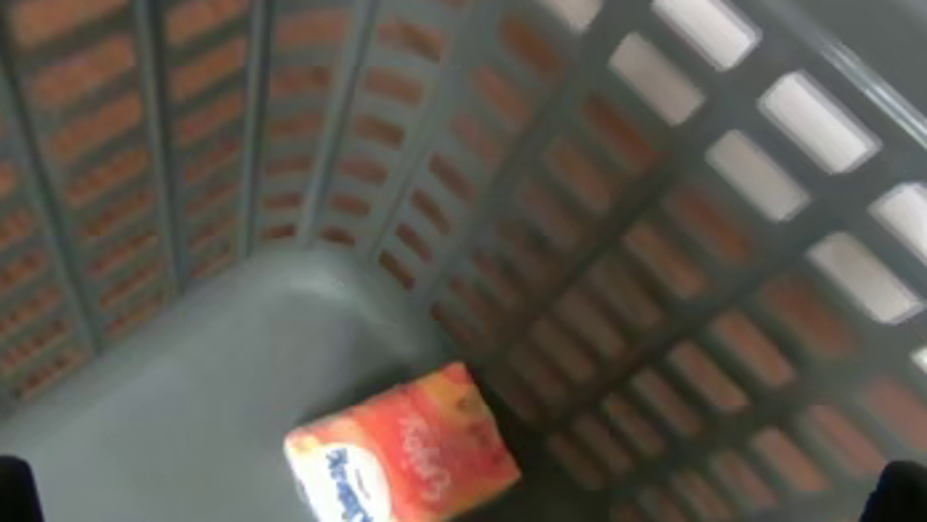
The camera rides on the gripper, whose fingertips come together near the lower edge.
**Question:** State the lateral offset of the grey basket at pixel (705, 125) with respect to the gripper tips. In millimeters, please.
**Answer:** right by 63

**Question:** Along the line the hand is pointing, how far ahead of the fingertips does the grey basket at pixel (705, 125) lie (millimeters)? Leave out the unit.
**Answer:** 126

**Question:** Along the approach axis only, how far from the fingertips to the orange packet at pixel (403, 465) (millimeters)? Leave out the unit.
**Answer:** 170

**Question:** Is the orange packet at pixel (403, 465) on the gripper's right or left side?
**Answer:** left

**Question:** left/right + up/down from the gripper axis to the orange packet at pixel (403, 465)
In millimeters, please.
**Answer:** left by 16 and down by 151

